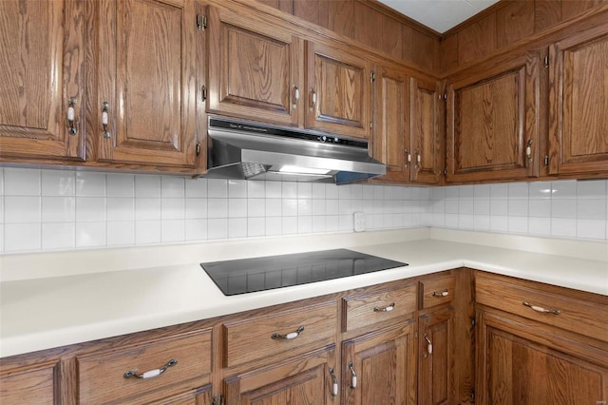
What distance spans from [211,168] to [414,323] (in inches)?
46.2

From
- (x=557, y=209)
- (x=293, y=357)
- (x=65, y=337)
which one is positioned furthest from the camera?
(x=557, y=209)

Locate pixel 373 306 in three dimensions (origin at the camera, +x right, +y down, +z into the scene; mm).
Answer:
(298, 444, 1262)

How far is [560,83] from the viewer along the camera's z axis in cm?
144

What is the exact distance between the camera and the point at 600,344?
3.67 ft

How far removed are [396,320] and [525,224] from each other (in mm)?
1152

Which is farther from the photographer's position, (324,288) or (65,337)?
(324,288)

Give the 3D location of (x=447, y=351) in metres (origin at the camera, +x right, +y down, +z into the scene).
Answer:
(0.75, 0.77, 1.54)

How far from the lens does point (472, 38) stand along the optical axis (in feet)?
6.15

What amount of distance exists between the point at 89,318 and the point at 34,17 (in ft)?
3.00

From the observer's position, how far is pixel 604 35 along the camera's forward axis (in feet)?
4.33

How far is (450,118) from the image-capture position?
75.9 inches

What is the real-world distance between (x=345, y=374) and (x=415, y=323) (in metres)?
0.45

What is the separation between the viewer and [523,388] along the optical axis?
1336 mm

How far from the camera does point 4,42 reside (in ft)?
2.85

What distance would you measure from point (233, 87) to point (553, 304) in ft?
5.31

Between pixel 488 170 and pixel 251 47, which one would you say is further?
pixel 488 170

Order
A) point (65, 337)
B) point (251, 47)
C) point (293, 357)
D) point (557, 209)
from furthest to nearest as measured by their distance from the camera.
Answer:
point (557, 209)
point (251, 47)
point (293, 357)
point (65, 337)

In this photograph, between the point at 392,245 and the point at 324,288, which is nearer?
the point at 324,288

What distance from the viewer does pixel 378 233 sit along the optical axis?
2.06 m

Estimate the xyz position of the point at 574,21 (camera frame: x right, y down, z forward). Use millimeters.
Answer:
(1266, -848, 1385)

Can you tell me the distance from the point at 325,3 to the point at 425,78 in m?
0.77

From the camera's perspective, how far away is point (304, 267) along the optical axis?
1.37m
